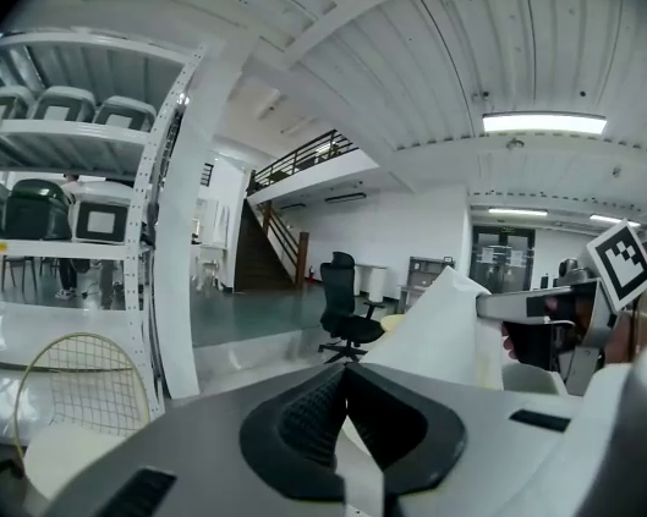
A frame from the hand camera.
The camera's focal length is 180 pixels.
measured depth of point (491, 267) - 4.0 meters
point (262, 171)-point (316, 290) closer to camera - point (316, 290)
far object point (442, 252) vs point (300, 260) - point (300, 260)
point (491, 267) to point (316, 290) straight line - 4.9 meters
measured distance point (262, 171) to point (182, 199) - 6.2 meters
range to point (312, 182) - 3.9 meters
